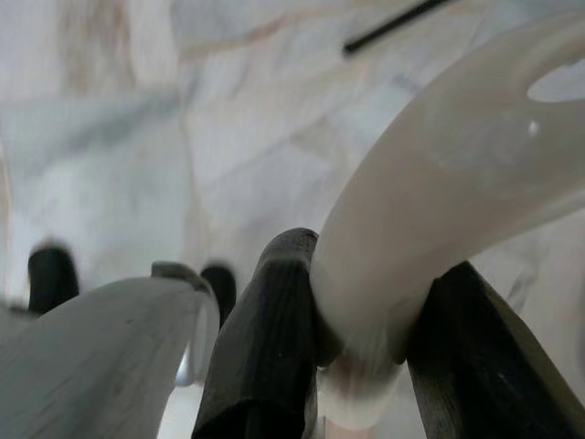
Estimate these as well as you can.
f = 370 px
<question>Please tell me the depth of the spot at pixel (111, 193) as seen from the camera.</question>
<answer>~0.64 m</answer>
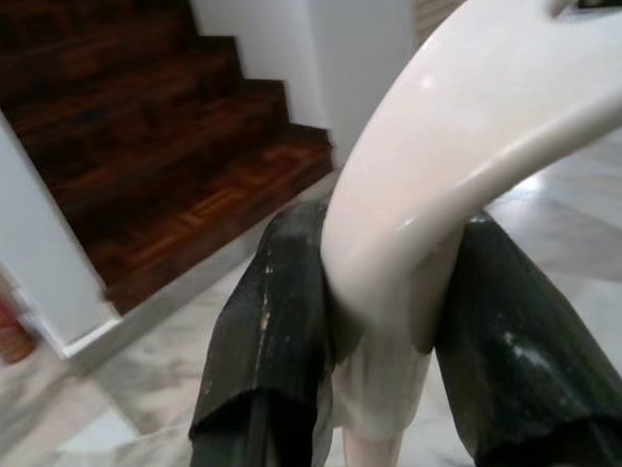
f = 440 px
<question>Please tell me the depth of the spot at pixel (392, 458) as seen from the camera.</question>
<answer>~0.12 m</answer>
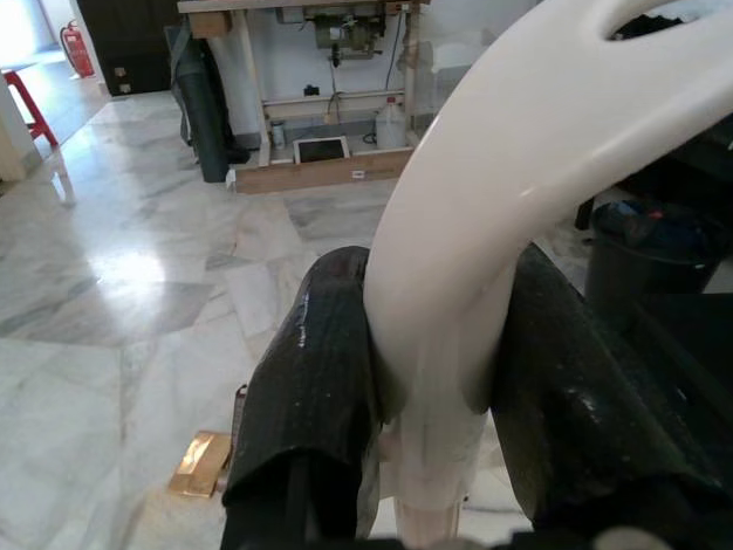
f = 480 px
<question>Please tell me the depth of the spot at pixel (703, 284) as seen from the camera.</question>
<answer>~1.03 m</answer>
